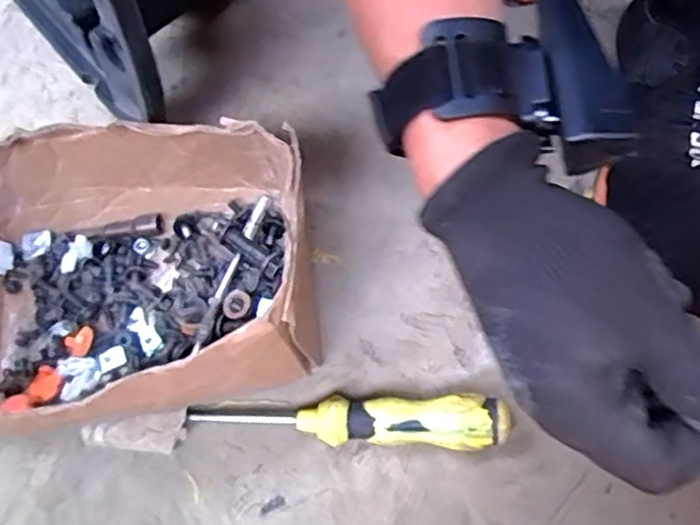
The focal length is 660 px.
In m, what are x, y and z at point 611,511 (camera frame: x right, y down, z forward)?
(0.153, 0.146, 0.367)

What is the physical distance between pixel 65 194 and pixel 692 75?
0.387 metres

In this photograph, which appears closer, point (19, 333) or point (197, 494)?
point (197, 494)

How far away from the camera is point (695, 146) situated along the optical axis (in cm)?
36.9

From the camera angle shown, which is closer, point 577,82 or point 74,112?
point 577,82

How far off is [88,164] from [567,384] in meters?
0.323

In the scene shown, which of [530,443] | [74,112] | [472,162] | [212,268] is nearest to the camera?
[472,162]

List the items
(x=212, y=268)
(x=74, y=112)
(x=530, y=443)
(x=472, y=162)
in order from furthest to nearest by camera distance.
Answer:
(x=74, y=112)
(x=212, y=268)
(x=530, y=443)
(x=472, y=162)

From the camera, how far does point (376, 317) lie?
0.430m

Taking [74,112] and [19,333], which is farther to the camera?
[74,112]

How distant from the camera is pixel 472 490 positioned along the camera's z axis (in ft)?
1.248

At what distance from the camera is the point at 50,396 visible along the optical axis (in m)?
0.426

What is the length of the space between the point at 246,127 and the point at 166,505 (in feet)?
0.714

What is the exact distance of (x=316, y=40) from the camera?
516 millimetres

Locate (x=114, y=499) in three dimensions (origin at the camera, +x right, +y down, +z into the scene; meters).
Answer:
(-0.129, 0.134, 0.406)

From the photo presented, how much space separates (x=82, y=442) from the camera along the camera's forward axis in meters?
0.416

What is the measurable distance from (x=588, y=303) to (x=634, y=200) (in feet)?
0.665

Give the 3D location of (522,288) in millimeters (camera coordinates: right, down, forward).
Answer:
(58, 9, 213)

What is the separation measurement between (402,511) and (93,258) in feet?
0.815

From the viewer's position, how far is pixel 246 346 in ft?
1.091

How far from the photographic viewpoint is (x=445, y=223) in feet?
0.745

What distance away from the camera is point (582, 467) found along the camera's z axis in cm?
37.6

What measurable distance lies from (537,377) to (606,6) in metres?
0.403
